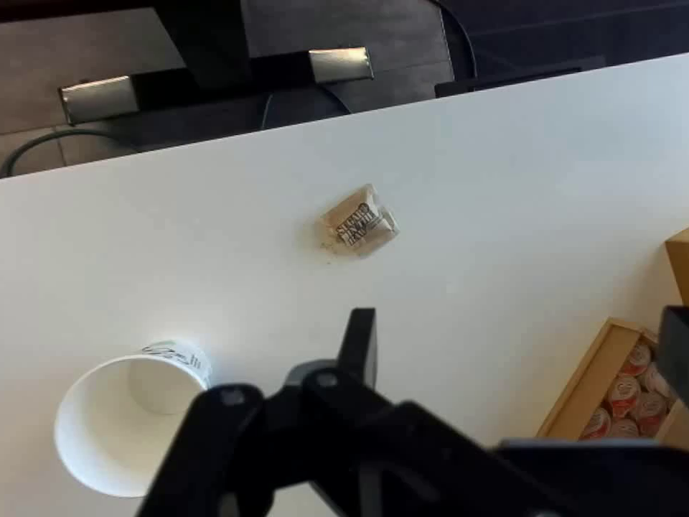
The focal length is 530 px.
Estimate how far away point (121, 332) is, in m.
0.415
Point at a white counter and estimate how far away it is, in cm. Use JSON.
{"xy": [533, 179], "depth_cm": 49.4}
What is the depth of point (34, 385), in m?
0.403
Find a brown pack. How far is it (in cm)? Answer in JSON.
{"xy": [358, 224], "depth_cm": 44.7}
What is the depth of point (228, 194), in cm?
42.7
